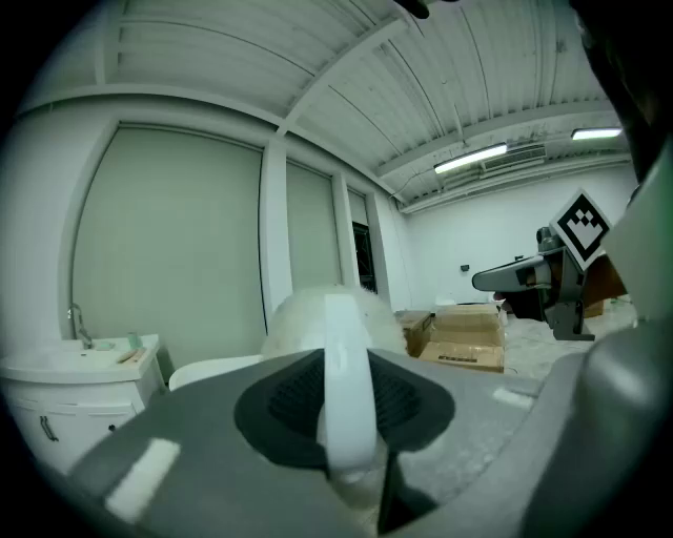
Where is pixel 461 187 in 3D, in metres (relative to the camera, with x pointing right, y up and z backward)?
(2.243, 1.486, -2.214)

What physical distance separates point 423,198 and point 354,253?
2.31m

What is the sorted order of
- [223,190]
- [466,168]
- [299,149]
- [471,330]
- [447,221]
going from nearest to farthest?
[471,330] → [223,190] → [299,149] → [466,168] → [447,221]

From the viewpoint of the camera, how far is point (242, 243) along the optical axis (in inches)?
45.58

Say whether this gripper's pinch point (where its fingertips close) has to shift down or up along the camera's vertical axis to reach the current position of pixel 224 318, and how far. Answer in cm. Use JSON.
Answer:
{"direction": "down", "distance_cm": 30.1}

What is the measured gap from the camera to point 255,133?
3.680ft

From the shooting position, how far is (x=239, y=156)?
116.0 cm

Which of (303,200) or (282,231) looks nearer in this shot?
(282,231)

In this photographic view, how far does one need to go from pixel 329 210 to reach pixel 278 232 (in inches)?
35.35

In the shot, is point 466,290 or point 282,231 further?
point 466,290

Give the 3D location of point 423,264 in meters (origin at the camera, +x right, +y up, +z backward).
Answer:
(1.841, 0.128, -3.093)

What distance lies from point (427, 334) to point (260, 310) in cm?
171.8

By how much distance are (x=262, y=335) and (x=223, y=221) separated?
0.96 m

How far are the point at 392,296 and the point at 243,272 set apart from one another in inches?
81.04

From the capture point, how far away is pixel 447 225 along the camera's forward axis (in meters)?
2.78

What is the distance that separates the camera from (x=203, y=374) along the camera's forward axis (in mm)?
607

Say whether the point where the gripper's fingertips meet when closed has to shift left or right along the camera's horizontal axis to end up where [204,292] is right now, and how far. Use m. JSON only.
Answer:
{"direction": "left", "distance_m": 0.923}

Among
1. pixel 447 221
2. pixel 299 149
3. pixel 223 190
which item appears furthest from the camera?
pixel 447 221

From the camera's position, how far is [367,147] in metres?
1.80

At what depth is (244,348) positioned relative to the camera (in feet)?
3.45

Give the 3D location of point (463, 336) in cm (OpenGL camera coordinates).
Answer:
(95.7, -50.1, -95.3)

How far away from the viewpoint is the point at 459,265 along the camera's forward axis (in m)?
2.65

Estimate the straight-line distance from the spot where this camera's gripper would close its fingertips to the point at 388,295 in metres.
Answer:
2.40

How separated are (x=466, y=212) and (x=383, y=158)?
2.02 meters

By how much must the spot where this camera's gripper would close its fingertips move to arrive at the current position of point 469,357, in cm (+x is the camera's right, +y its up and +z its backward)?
(81.0, -48.4, -61.6)

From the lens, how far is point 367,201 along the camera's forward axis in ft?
8.37

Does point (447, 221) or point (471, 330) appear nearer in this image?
point (471, 330)
